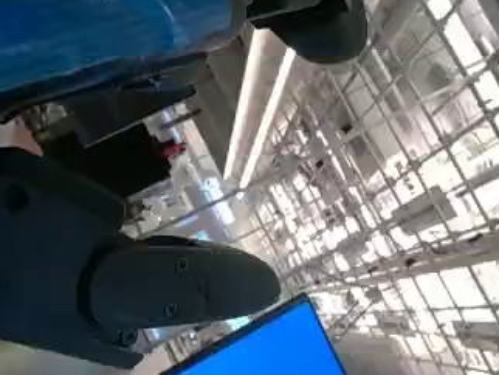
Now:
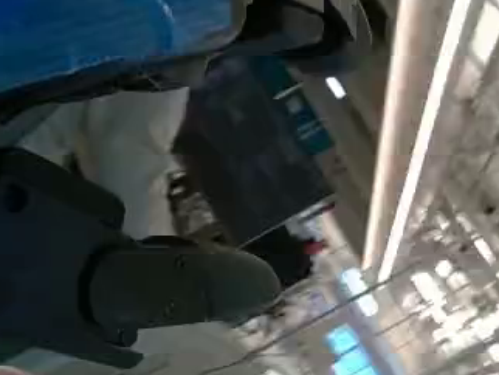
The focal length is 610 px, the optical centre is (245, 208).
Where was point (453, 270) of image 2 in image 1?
[308, 184]
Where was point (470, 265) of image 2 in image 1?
[324, 180]
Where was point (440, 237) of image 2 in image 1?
[300, 152]
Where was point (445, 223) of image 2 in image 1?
[305, 138]
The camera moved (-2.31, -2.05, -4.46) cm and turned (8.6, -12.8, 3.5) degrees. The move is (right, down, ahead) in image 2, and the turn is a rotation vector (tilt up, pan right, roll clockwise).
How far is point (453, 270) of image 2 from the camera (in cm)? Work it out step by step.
Match in image 1: (308, 184)
Lens distortion: small
With the camera's turn undone = (308, 184) rotated by (-8.6, 12.8, -3.5) degrees = (453, 269)
Shift in y = 269 - 270 = -1 px, too small to triangulate
Depth by eye ≈ 596.9 cm
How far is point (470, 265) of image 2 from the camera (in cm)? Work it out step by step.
Match in image 1: (324, 180)
Lens distortion: small
With the camera's turn undone = (324, 180) rotated by (-8.6, 12.8, -3.5) degrees = (471, 264)
Shift in x = 471 - 470 = 1 px, too small to triangulate
Depth by eye ≈ 597.7 cm
